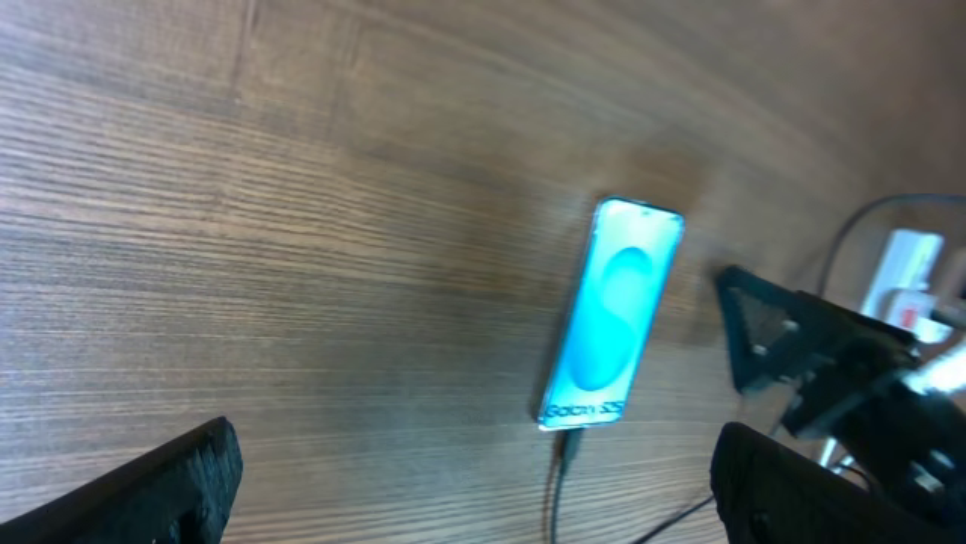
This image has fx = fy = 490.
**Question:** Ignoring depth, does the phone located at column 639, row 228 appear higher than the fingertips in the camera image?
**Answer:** yes

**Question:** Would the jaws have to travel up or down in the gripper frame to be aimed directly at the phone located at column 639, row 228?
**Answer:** down

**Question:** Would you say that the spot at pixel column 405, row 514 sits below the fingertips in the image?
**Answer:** yes

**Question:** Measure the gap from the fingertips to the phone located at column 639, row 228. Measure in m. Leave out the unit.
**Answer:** 0.217

